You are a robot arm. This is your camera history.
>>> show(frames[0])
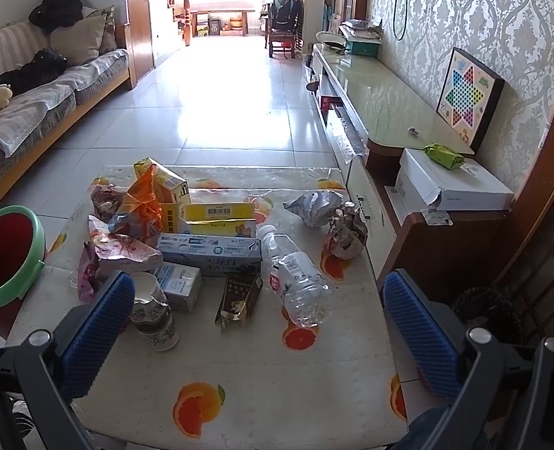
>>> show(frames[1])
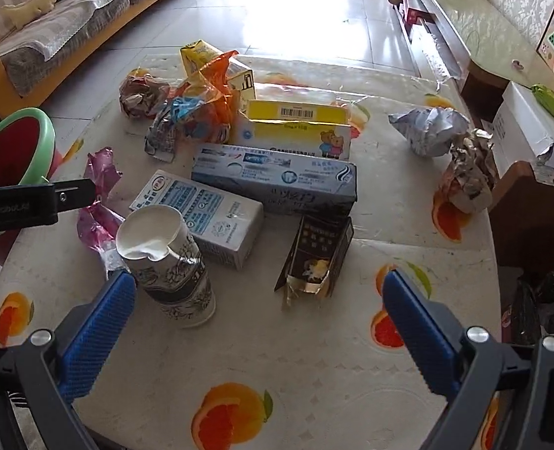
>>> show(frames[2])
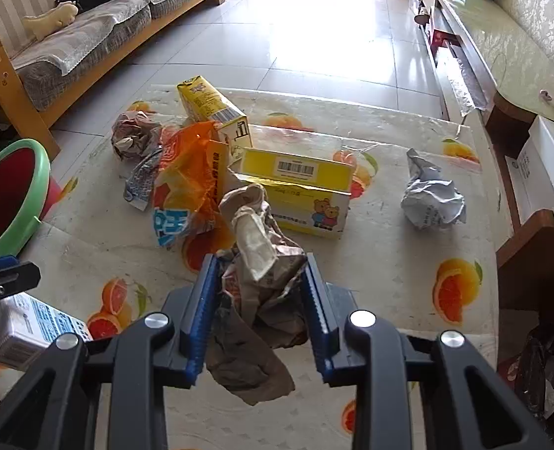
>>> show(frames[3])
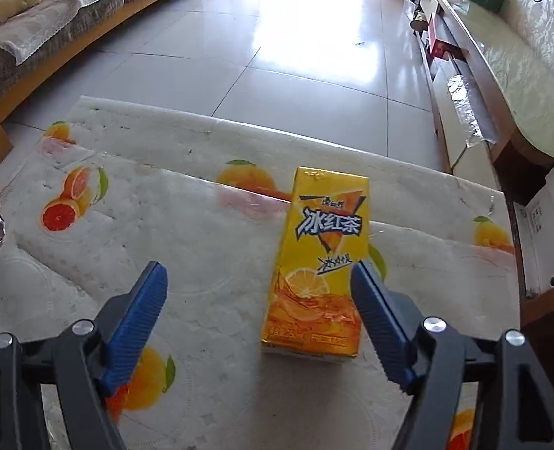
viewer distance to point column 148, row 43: 1.23 m
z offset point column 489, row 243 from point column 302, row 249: 0.05 m
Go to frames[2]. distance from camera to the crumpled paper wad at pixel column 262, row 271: 0.10 m
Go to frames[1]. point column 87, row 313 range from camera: 0.08 m
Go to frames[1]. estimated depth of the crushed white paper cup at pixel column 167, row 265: 0.19 m
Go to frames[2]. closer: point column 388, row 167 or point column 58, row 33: Point column 388, row 167
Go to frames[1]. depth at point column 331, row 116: 0.32 m
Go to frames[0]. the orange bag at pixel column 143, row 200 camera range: 0.41 m
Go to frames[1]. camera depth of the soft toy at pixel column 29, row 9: 0.83 m
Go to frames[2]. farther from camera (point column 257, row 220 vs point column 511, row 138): Point column 511, row 138
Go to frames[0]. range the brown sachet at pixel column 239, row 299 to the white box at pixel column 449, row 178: 0.64 m
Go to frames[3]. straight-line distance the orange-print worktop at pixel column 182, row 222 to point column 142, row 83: 1.08 m
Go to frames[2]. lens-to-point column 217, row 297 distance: 0.10 m
